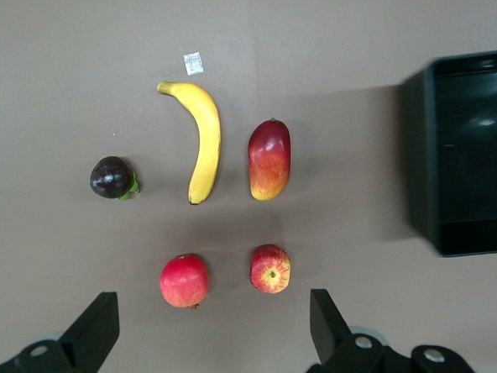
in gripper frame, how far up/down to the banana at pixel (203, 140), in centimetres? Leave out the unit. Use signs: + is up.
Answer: 8.5
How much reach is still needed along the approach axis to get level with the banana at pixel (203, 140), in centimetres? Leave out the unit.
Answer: 32.0
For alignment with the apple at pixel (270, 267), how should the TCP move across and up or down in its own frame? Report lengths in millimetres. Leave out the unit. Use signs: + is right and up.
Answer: (61, -106)
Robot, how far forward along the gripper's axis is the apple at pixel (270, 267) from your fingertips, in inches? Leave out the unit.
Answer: 12.6
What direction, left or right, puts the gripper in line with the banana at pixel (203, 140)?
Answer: left
